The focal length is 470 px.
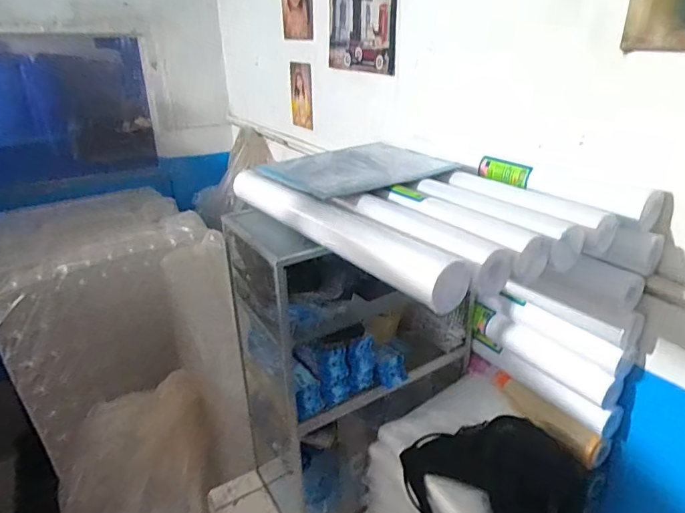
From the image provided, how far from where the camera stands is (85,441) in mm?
1302

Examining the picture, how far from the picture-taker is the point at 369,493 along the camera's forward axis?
2.943 feet

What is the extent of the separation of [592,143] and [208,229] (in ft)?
3.708

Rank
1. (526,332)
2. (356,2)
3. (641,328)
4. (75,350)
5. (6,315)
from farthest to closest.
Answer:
1. (75,350)
2. (6,315)
3. (356,2)
4. (526,332)
5. (641,328)

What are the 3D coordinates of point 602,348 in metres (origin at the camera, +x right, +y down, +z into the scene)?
(0.436, 0.153, 0.781)

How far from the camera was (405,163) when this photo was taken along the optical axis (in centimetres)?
82.7

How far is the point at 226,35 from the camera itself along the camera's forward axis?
1789 mm

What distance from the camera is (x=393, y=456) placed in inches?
34.01

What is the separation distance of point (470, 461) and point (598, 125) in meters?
0.579

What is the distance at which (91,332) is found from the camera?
4.715 feet

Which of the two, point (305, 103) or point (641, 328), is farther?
point (305, 103)

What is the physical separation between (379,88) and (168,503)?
1150mm

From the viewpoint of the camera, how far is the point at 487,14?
80.9 centimetres

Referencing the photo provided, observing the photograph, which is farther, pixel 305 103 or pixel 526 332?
pixel 305 103

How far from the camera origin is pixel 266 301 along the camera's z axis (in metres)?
0.763

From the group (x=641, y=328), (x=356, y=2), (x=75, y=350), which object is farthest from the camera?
(x=75, y=350)

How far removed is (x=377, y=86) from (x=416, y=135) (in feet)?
0.586

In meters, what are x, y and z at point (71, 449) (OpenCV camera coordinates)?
(-0.751, 0.532, 1.344)

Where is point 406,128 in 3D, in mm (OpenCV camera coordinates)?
(147, -292, 1052)

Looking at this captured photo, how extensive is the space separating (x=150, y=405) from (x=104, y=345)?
31.7cm

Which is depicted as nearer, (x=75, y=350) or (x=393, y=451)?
(x=393, y=451)

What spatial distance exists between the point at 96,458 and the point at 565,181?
4.311 ft

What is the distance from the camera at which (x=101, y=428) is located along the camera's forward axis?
4.244 ft
